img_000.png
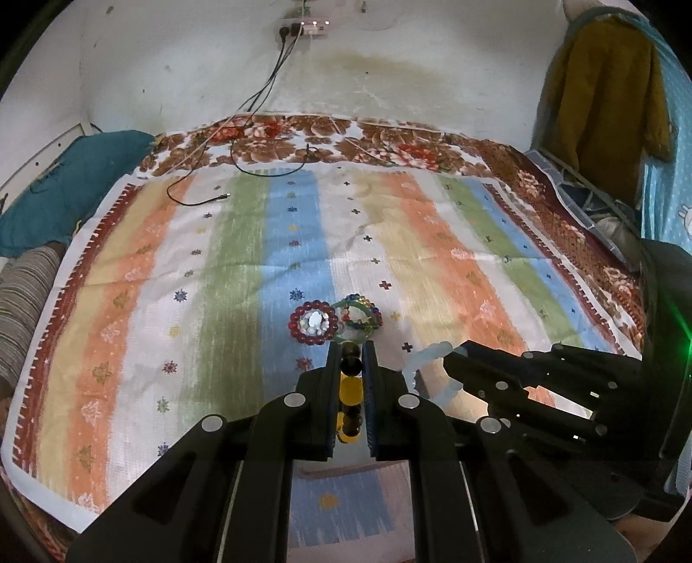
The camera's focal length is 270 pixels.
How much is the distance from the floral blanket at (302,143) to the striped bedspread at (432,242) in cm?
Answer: 56.1
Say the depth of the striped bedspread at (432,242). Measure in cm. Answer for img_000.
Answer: 53.2
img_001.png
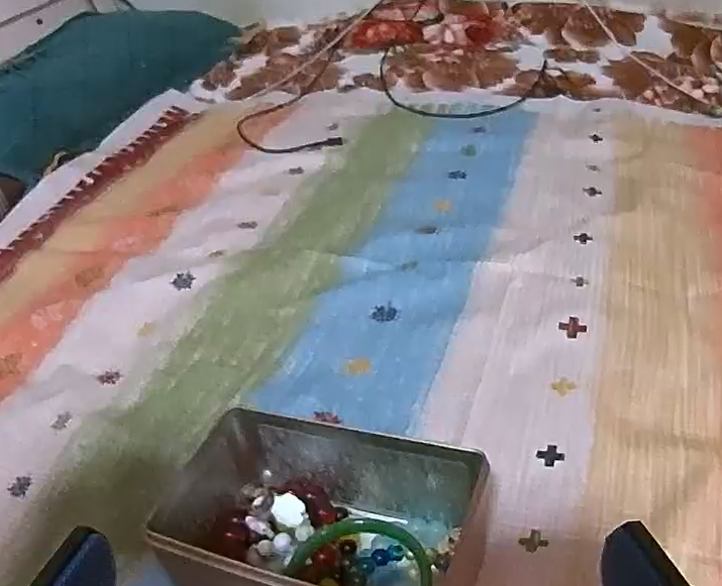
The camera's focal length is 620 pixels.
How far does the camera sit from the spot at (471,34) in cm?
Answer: 99.8
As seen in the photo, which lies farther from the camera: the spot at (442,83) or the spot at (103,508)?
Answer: spot at (442,83)
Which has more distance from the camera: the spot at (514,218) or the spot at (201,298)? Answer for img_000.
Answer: spot at (514,218)
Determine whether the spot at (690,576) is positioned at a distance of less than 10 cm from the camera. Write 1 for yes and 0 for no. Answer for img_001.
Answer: 0
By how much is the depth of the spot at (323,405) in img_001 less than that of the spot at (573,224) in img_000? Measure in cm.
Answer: 37.3
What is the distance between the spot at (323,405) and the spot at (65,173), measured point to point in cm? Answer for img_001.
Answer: 64.0
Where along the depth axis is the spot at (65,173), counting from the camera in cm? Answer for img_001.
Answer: 82.6
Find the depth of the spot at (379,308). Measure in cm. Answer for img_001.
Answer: 47.8
